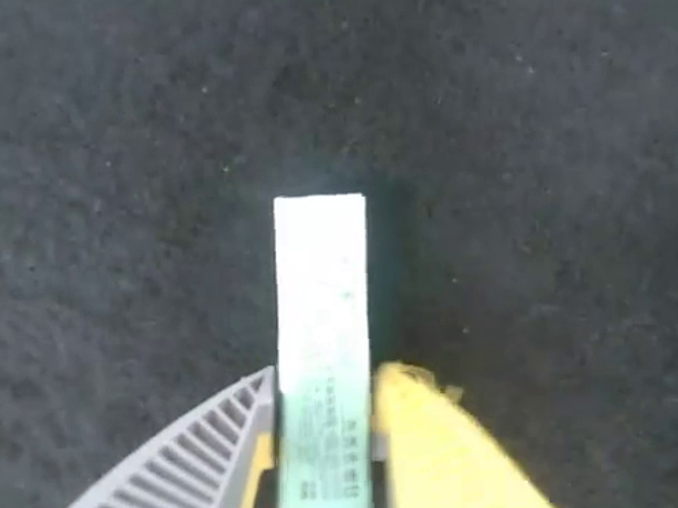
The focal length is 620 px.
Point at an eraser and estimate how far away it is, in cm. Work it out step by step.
Position in the image: (321, 288)
Endpoints: (278, 362), (369, 362)
Size in the image = 369 - 278 = 91 px
Physical size ~ 1.7 cm
Distance from the camera = focal length * physical size / size in the image = 620 * 1.7 / 91 = 11.6 cm
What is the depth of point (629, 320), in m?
0.13
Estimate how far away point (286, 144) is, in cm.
12.8
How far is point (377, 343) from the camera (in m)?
0.13
